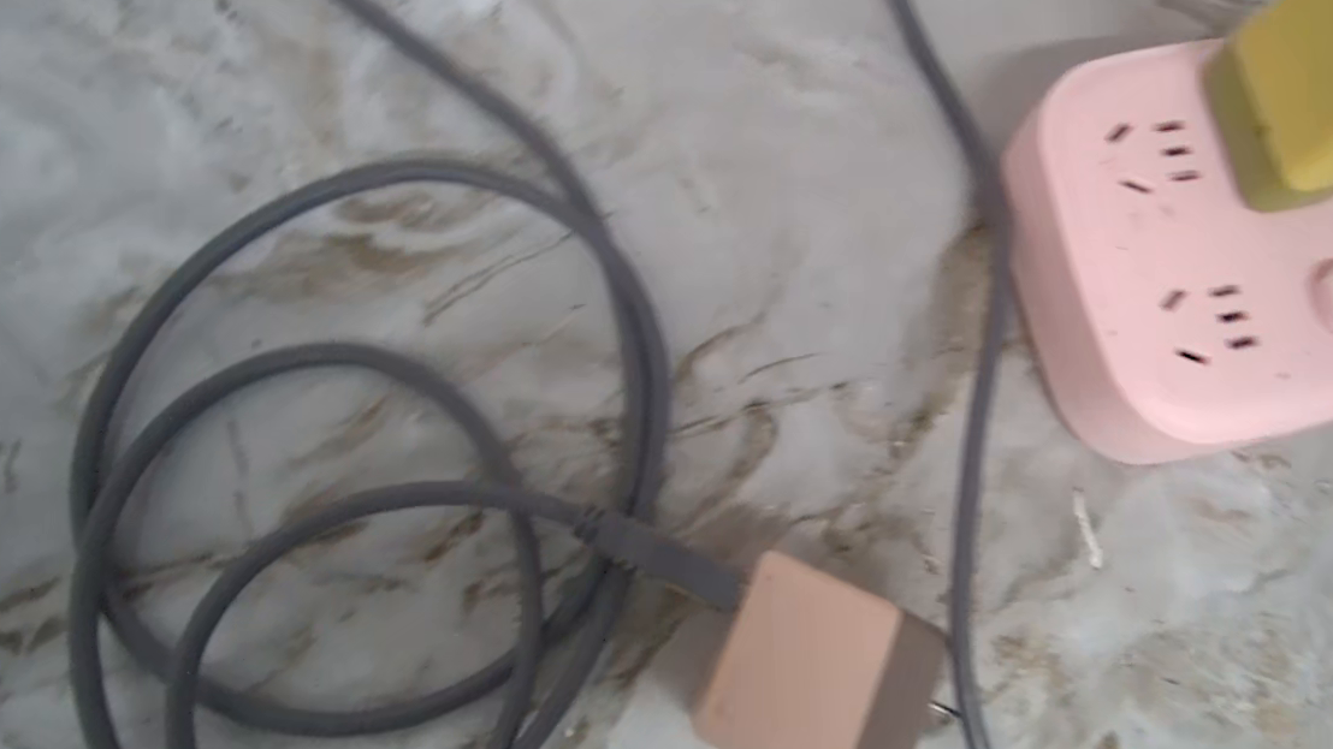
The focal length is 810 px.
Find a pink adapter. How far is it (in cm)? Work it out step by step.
Pixel: (1224, 327)
Edges: (1156, 49), (1267, 438)
Apparent size = √((1267 − 1156)² + (438 − 49)²) = 405 px
True size ≈ 9.7 cm
Depth = focal length × true size ÷ apparent size = 810 × 9.7 ÷ 405 = 19.4 cm
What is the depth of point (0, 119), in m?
0.191
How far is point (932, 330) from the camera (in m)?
0.216
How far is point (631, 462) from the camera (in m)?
0.194
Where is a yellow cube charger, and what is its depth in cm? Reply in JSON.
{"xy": [1328, 96], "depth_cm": 17.5}
